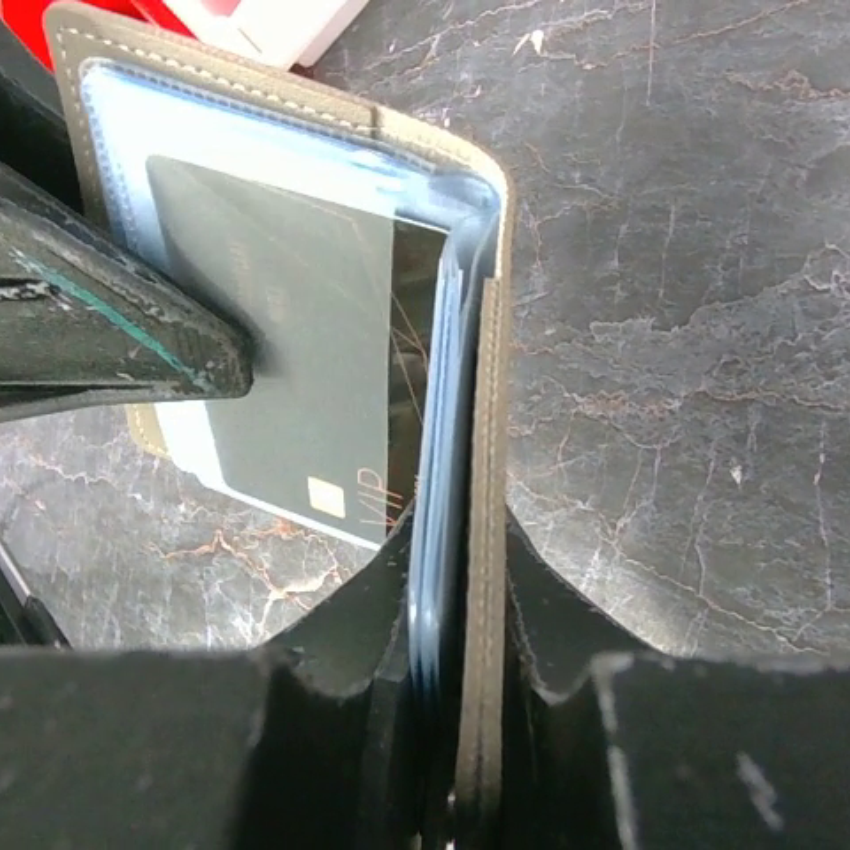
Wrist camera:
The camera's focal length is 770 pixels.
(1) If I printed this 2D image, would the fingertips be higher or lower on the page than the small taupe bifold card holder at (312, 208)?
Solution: lower
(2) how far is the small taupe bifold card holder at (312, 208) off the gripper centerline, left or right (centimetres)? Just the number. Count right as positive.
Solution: -2.2
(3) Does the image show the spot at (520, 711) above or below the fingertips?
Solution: below
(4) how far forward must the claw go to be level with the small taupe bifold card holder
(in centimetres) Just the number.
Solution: 1.7
